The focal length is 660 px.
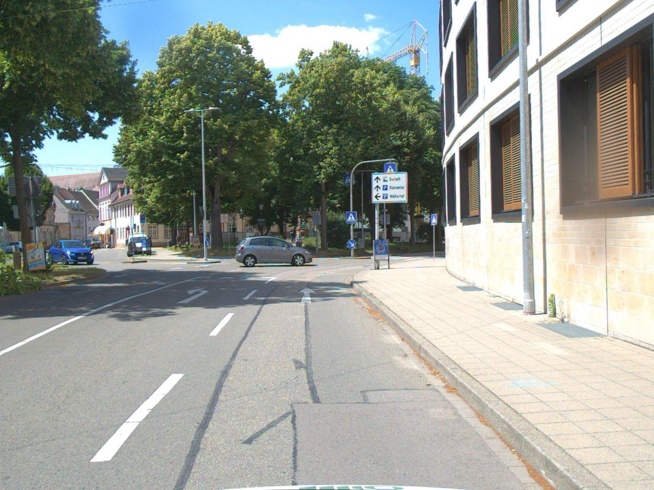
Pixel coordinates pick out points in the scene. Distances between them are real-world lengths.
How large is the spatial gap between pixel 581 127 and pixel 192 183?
42.7 m

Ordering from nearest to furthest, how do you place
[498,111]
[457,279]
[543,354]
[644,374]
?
[644,374] → [543,354] → [498,111] → [457,279]

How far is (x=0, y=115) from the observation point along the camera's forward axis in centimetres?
2632

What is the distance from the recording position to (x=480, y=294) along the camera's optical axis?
583 inches

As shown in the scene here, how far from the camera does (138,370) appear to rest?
736 centimetres

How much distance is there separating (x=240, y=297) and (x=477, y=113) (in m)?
7.29

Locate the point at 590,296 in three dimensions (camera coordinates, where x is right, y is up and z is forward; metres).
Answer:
(3.75, -0.70, 9.45)

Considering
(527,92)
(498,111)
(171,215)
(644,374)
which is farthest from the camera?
(171,215)

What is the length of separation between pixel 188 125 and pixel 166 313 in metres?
40.6

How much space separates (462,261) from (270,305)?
7.44m

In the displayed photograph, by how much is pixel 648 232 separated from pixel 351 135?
45.5 m

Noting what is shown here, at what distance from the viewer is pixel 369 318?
12281 millimetres

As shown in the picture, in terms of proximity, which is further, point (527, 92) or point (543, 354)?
point (527, 92)

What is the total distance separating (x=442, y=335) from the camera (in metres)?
9.06

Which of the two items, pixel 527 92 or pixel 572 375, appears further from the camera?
pixel 527 92

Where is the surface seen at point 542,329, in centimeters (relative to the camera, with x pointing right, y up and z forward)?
(301, -112, 927)

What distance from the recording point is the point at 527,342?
8.34 m

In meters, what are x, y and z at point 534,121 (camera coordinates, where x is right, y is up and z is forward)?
(3.64, 2.06, 11.65)

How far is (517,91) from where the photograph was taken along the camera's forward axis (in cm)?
1263

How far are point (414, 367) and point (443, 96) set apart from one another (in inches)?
741

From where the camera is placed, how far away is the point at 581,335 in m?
8.71

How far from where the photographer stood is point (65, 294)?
17200 millimetres

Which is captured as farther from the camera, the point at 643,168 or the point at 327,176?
the point at 327,176
